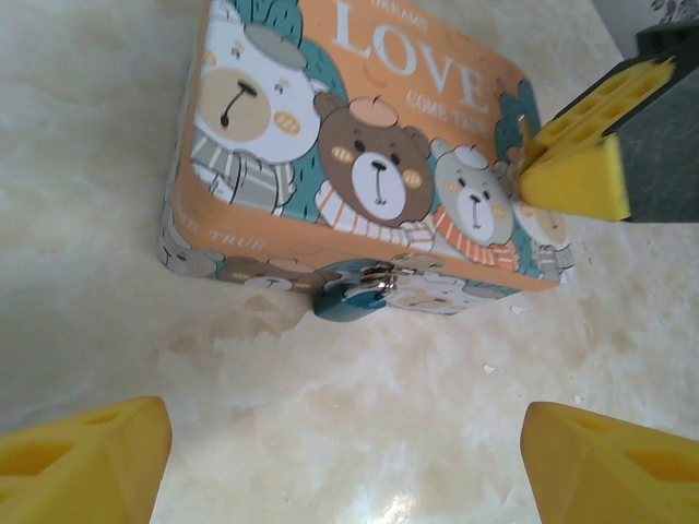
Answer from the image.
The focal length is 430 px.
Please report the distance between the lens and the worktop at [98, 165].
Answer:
approx. 176 mm
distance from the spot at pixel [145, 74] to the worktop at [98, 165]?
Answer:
approx. 55 mm
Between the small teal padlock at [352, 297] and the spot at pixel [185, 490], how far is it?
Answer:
approx. 96 mm
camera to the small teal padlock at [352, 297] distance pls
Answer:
approx. 185 mm
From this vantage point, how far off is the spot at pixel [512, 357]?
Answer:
approx. 263 mm
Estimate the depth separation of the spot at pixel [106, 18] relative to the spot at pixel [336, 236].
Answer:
approx. 60 mm
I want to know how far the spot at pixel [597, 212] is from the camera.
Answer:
approx. 162 mm
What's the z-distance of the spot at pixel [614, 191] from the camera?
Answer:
approx. 154 mm
